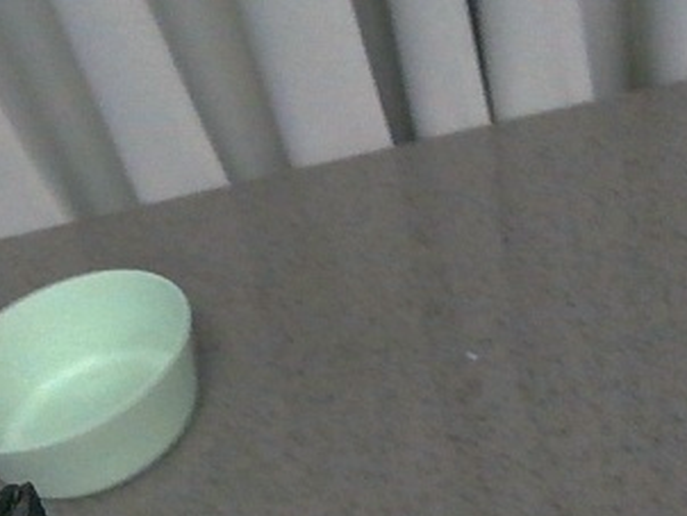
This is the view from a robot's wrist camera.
> Looking at this photo, what's the depth of pixel (37, 262)?
Maybe 59.3 cm.
> Give me the depth of the green bowl. Don't guess: give "skip" if it isn't shown.
The green bowl sits about 46.0 cm away.
> Estimate depth: pixel (403, 71).
Depth: 58.8 cm.
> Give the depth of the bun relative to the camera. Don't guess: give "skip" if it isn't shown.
skip
